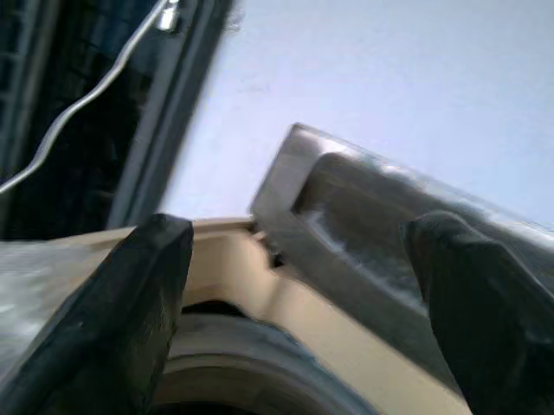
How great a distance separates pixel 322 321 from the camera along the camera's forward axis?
40.7cm

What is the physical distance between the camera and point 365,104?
544 millimetres

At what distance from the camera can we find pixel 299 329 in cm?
42.4

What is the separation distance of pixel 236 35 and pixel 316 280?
0.505m

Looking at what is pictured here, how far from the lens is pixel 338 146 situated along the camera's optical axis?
41.9cm

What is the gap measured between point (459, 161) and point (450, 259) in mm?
450

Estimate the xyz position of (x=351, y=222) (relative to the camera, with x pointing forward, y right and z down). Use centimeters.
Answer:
(40.6, 8.3, 2.2)

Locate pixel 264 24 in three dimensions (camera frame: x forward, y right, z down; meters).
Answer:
(0.644, -0.028, -0.329)

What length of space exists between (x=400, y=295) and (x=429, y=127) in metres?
0.255

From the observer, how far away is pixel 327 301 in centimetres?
40.0

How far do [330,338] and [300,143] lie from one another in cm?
23.5

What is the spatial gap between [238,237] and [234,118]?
1.013 ft

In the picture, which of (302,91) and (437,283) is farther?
(302,91)

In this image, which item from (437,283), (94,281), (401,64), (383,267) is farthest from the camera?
(401,64)

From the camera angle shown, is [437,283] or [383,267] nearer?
[437,283]

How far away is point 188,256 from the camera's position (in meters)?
0.098

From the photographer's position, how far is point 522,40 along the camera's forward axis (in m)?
0.438

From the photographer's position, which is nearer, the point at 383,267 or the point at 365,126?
the point at 383,267

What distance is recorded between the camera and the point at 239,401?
1.452ft

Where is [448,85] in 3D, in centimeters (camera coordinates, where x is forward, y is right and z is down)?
(48.3, 23.2, -16.3)

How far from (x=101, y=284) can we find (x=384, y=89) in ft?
1.764

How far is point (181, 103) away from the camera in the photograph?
2.440 feet

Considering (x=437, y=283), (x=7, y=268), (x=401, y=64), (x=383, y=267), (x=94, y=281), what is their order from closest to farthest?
(x=94, y=281), (x=437, y=283), (x=7, y=268), (x=383, y=267), (x=401, y=64)
